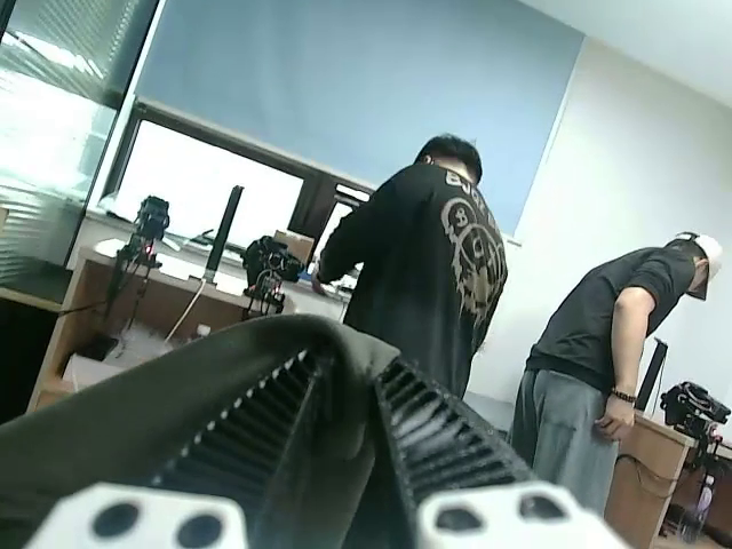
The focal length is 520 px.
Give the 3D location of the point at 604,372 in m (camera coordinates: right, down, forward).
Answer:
(0.712, 0.307, 1.517)

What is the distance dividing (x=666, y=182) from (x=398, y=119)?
154.2cm

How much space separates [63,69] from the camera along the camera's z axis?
5.717 feet

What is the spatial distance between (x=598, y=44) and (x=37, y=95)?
2.579 metres

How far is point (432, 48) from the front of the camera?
2.532 metres

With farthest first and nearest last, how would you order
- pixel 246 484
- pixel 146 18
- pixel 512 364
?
pixel 512 364
pixel 146 18
pixel 246 484

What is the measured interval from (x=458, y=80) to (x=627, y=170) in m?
1.060

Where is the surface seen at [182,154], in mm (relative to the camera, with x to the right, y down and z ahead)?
(-815, -514, 2397)

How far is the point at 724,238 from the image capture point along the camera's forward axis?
2946mm

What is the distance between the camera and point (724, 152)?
290.5cm

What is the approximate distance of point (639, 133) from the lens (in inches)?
110.19

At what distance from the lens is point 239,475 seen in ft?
0.284

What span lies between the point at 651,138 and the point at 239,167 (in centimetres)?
218.0

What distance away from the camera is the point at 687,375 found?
9.148ft

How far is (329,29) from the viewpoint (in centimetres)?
243.2

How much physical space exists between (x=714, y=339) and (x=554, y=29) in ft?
6.060

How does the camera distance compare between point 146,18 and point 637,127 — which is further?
point 637,127

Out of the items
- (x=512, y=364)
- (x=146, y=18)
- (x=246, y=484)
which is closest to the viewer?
(x=246, y=484)

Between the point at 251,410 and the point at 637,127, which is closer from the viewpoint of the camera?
the point at 251,410

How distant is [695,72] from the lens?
273.4 centimetres

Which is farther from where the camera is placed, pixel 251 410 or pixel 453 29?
pixel 453 29

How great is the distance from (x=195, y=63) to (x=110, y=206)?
748 millimetres

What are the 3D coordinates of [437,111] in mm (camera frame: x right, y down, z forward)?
(384, -765, 2564)
